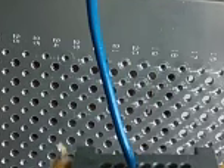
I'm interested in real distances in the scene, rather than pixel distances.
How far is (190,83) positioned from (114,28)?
96mm

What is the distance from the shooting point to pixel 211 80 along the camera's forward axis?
45.9cm

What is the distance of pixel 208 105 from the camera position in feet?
1.51

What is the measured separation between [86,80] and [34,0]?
9.3 centimetres

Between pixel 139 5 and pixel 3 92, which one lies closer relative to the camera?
pixel 139 5

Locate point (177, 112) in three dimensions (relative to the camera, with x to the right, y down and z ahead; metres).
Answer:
(0.069, 0.030, 0.464)

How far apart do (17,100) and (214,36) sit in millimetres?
215

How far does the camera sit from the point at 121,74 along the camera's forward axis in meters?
0.46

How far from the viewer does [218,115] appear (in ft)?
1.52

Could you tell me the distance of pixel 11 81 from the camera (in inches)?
18.32

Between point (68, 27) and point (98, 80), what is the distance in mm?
61

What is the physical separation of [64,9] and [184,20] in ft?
0.39

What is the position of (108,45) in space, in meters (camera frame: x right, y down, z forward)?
(-0.004, -0.039, 0.450)

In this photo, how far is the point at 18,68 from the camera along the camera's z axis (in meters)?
0.46

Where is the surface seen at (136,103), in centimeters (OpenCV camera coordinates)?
(2.6, 2.1, 46.5)

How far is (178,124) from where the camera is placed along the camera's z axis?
0.47 metres

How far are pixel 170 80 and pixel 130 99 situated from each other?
1.82 inches

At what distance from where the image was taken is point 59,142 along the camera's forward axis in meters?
0.48

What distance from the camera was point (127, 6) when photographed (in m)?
0.44
